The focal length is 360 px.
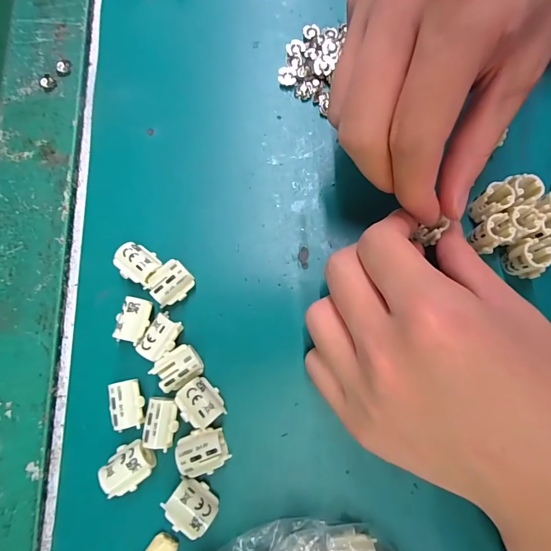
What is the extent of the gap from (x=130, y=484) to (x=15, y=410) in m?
0.07

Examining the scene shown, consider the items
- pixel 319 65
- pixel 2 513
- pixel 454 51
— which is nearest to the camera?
pixel 454 51

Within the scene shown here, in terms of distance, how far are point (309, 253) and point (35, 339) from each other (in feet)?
0.50

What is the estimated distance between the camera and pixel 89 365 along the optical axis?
0.19m

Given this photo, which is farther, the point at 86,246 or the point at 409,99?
the point at 86,246

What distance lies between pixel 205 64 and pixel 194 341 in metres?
0.17

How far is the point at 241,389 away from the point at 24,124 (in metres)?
0.20

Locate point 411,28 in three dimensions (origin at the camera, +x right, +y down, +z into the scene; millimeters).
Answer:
(47, -86, 125)

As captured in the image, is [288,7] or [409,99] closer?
[409,99]

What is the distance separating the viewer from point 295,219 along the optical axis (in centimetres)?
20.5

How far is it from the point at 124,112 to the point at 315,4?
0.14 m

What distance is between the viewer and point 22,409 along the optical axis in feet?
0.60

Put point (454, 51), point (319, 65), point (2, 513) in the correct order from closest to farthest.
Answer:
point (454, 51), point (2, 513), point (319, 65)

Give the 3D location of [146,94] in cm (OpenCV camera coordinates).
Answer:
(-7.9, -11.1, 22.0)

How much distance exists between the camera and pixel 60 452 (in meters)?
0.18

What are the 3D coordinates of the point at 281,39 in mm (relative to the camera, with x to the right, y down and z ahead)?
(4, -149, 227)

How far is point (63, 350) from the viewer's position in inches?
7.52

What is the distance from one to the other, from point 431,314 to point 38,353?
0.19 metres

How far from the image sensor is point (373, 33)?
13.0 centimetres

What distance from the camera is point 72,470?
177 mm

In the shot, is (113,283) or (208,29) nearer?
(113,283)

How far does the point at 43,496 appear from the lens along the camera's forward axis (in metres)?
0.17

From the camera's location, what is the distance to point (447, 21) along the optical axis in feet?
0.37
